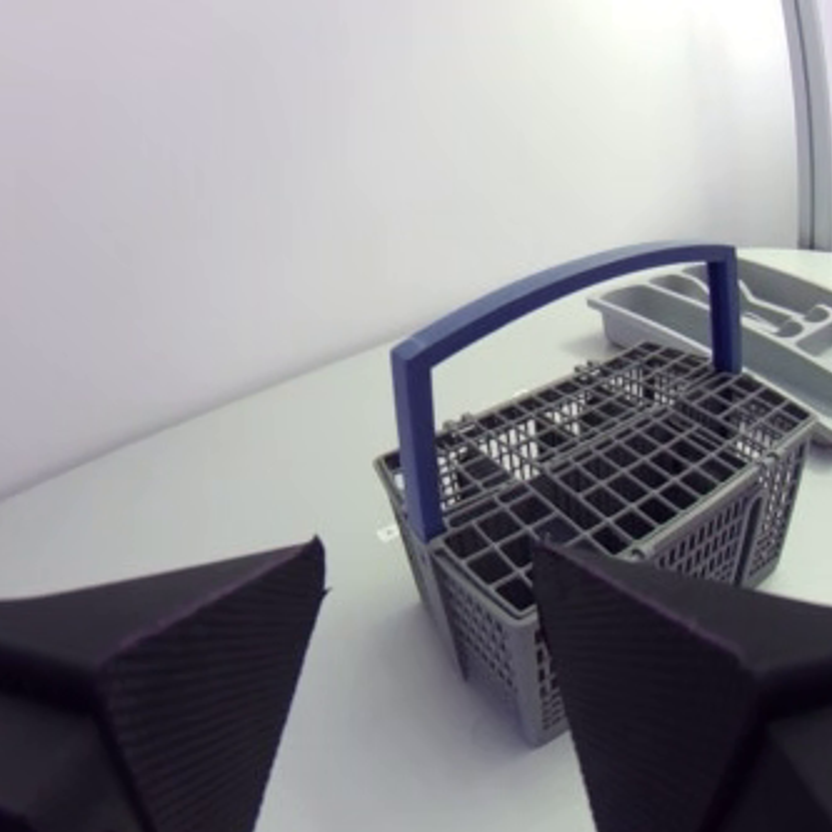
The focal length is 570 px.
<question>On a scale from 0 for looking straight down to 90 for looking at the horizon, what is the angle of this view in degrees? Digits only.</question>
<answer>61</answer>
